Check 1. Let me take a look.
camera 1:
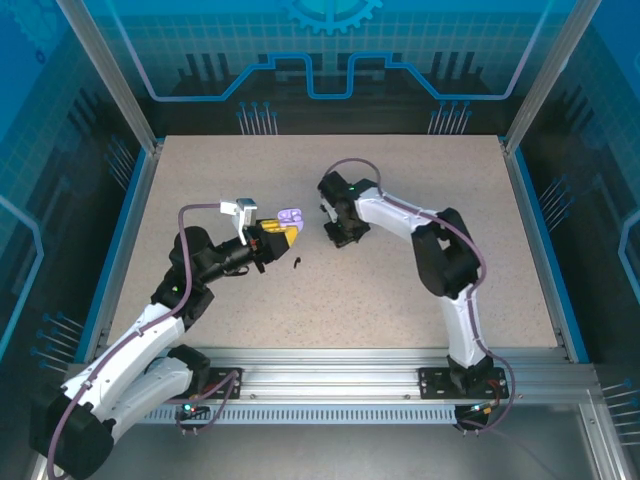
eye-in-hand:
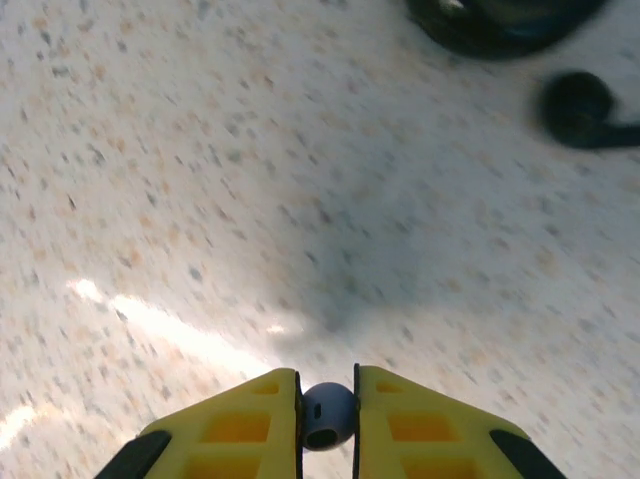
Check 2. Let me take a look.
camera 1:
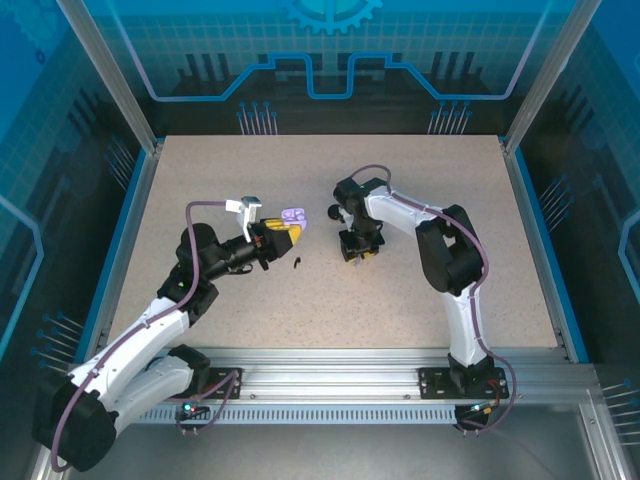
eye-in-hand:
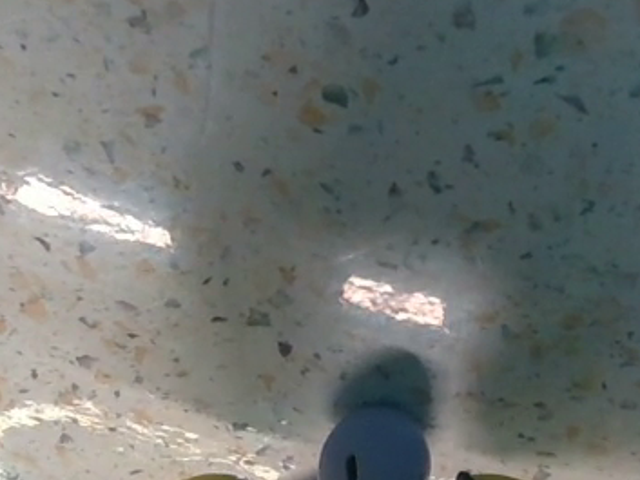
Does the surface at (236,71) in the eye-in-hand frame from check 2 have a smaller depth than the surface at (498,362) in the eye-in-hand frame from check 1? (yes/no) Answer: Yes.
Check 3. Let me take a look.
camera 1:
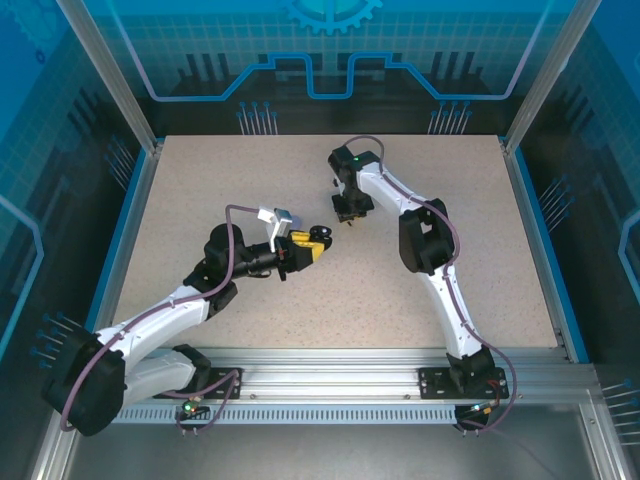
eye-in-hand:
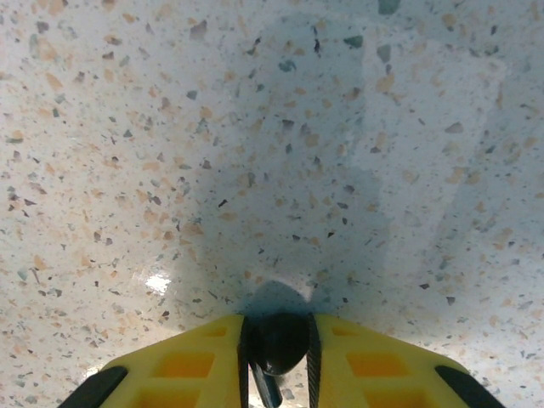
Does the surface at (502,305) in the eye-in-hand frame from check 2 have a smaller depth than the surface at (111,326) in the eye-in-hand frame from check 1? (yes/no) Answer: Yes.
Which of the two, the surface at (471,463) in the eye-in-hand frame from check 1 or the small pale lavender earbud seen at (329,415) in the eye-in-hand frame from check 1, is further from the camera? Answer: small pale lavender earbud seen at (329,415) in the eye-in-hand frame from check 1
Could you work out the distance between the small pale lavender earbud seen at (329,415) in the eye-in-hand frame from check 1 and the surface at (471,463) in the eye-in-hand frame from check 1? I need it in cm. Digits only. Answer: 3.9
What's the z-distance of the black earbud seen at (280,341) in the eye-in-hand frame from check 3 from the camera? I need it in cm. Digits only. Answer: 8.6
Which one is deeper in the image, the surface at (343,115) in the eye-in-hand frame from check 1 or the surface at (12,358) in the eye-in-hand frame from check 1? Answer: surface at (12,358) in the eye-in-hand frame from check 1
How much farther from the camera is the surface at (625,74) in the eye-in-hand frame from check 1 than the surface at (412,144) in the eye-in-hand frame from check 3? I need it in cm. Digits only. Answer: 2.1
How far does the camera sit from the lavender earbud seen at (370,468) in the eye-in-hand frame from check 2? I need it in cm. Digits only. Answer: 8.8
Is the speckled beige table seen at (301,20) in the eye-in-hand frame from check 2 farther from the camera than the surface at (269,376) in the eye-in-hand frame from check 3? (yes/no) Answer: No.
